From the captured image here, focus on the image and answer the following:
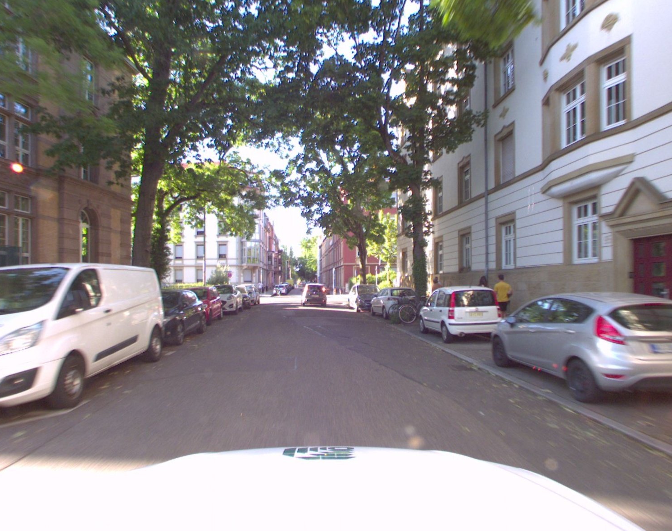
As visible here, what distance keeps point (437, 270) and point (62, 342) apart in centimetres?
2133

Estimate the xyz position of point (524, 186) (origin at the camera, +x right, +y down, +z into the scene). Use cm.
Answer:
(625, -258, 1511)

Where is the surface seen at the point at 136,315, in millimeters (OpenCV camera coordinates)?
(-3698, 908, 7798)

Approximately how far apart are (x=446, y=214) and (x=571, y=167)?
10.8 meters

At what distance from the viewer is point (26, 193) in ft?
63.2

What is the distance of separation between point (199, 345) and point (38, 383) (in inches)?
237

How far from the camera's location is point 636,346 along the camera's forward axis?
567 centimetres

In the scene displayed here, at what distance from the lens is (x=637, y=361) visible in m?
5.61

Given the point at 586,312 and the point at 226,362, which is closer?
the point at 586,312

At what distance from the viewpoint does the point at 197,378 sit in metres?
7.01

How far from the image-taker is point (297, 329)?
13990mm

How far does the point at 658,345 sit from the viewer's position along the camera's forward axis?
18.5 feet

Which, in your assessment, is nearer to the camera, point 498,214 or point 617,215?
point 617,215

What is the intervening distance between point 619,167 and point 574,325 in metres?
6.22

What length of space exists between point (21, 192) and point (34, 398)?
59.4 feet

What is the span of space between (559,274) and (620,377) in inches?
314

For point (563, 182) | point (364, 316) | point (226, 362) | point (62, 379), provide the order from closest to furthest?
point (62, 379)
point (226, 362)
point (563, 182)
point (364, 316)

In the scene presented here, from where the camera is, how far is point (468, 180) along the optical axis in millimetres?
20813

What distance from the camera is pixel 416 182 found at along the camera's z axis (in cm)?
1688

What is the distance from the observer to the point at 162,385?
658 cm

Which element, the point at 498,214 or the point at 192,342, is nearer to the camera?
the point at 192,342

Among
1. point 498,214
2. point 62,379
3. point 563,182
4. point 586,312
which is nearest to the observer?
point 62,379

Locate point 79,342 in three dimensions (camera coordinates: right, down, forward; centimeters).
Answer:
(-350, 103, 570)
